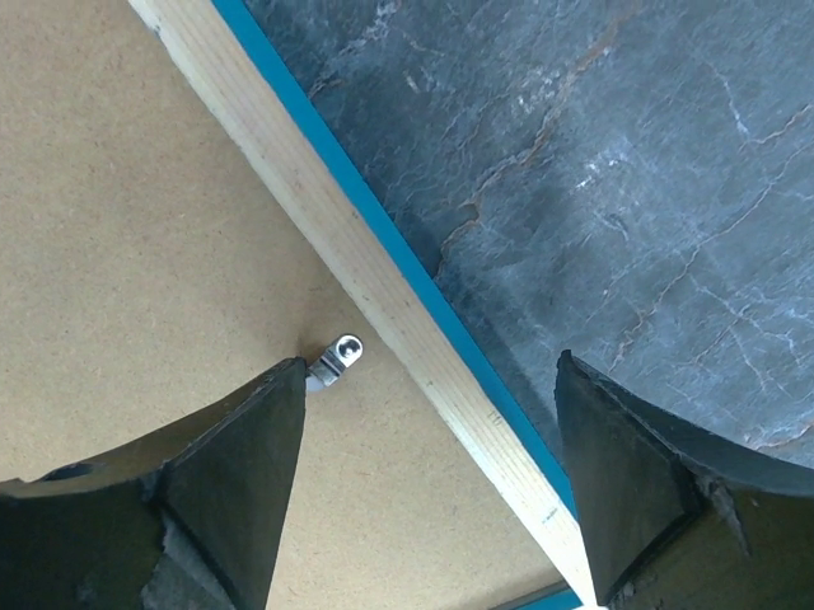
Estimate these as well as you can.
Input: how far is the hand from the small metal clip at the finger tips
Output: 2.6 cm
